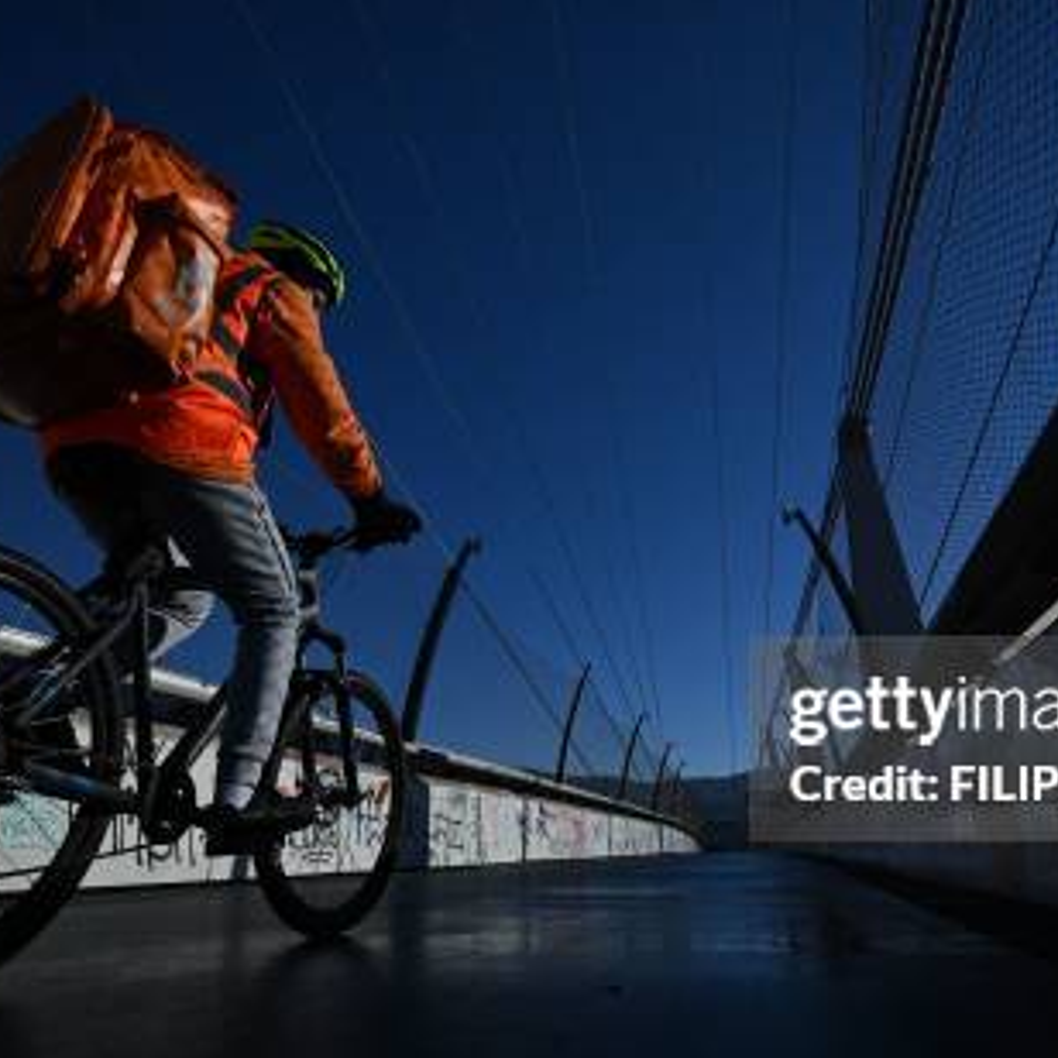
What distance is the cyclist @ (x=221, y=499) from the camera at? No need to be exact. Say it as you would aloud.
six feet
